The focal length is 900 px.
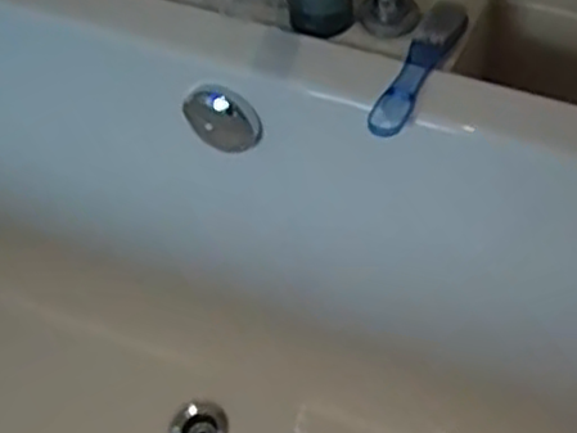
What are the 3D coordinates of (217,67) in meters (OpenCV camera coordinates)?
(-0.065, -0.141, 0.857)

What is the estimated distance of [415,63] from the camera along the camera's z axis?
0.798m

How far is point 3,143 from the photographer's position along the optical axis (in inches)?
42.47

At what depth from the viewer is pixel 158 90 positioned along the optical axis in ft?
3.208

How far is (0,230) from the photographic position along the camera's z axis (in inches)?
45.49

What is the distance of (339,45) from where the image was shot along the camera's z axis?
2.710 ft

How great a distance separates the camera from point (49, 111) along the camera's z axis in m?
1.041

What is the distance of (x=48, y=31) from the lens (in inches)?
38.26

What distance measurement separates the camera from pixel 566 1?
0.907 metres

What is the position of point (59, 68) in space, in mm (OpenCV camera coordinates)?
(-246, -162, 1014)

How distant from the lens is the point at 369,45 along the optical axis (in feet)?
2.746
